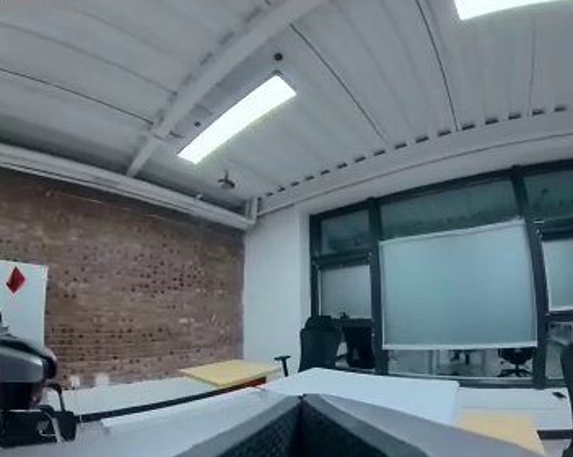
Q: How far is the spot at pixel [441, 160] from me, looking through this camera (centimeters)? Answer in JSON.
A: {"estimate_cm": 231.6}
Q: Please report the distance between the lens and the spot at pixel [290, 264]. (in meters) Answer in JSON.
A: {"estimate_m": 3.300}
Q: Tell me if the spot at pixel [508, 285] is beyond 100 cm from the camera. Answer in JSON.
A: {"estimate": true}
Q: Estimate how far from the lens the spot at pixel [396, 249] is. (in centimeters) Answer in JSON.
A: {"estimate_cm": 274.6}
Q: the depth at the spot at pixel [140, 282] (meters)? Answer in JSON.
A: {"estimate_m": 2.661}
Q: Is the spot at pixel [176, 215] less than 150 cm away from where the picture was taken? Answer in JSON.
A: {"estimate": false}
